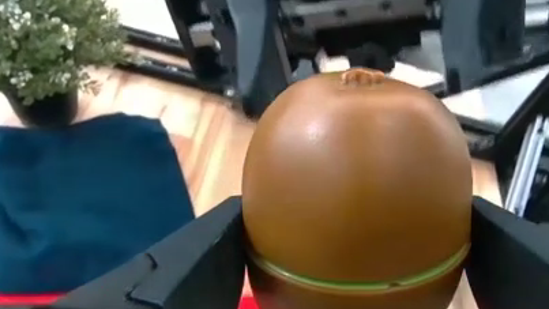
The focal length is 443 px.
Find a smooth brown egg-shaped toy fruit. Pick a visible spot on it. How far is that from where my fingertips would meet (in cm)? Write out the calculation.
Where the fingertips would meet: pixel (362, 220), depth ≈ 11.0 cm
Smooth brown egg-shaped toy fruit: pixel (357, 218), depth ≈ 7.9 cm
Ahead = object depth - fingertip depth = 7.9 - 11.0 = -3.1 cm
Right of the fingertips ≈ -0.4 cm
Down from the fingertips ≈ -0.6 cm
Total distance = sqrt(ahead^2 + right^2 + down^2) = sqrt((-3.1)^2 + (-0.4)^2 + (-0.6)^2) = 3.2 cm
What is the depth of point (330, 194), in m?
0.079
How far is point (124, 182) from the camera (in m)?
0.504
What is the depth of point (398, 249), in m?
0.081
